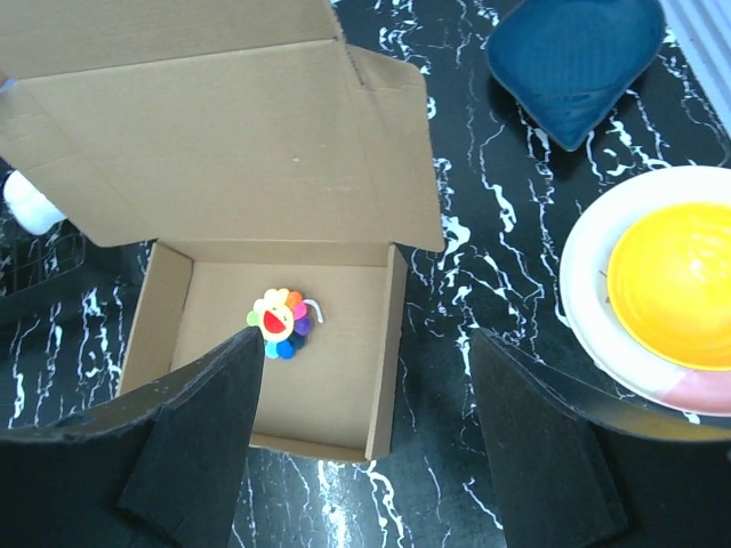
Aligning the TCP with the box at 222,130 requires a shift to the left.
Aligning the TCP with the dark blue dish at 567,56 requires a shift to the right.
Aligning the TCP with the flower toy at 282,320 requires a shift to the left.
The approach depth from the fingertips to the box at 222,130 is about 21.3 cm.
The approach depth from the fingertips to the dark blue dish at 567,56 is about 38.0 cm.
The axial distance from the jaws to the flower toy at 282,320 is 17.5 cm.
